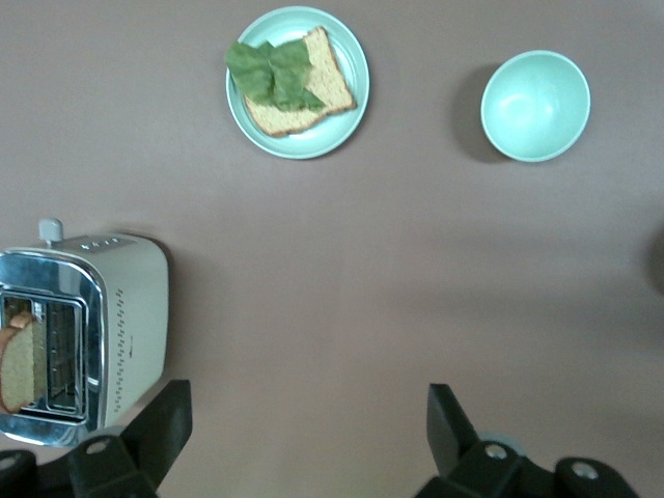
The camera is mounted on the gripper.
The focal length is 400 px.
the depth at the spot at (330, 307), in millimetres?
630
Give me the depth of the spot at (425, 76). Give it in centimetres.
56.4
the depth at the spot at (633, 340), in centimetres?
60.5
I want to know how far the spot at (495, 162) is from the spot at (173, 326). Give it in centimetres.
55.9
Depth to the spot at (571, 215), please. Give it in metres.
0.582
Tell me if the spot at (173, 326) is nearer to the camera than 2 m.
Yes
